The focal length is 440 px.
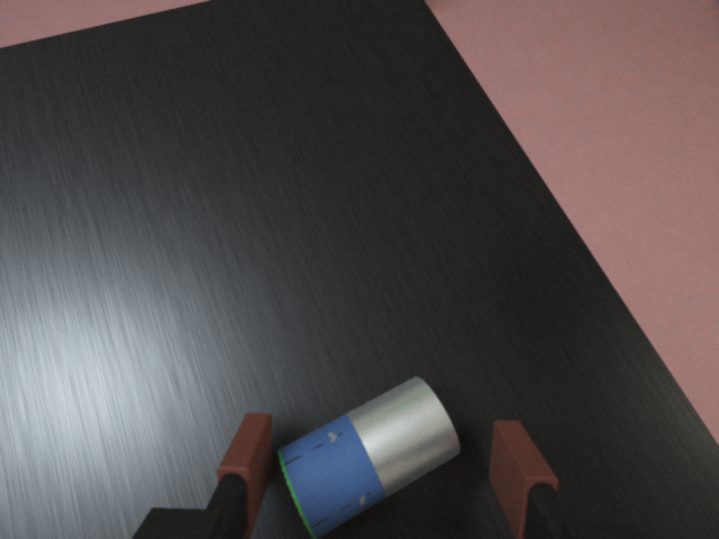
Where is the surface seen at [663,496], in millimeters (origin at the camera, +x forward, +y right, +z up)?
(185, 129, -97)

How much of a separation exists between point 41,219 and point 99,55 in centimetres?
10.4

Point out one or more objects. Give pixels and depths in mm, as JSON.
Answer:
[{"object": "battery", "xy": [367, 455], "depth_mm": 151}]

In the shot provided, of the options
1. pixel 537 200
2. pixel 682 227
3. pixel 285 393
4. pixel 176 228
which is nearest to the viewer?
pixel 285 393

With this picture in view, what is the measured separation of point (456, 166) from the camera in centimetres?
23.7

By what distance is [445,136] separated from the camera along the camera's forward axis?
0.800 ft

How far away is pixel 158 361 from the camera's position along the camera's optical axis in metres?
0.189

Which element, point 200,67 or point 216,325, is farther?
point 200,67

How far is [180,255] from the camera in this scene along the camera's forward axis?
0.207 meters

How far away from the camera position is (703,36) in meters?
1.631

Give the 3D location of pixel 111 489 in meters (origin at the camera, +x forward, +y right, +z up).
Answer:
(0.170, -0.097, -0.086)

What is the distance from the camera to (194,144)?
22.9 cm

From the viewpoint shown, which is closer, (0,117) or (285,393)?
(285,393)

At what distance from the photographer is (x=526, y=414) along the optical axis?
0.633 feet

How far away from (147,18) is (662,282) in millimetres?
1413

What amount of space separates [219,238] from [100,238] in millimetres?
55

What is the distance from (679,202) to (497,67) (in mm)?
724

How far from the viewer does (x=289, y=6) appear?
27.0cm
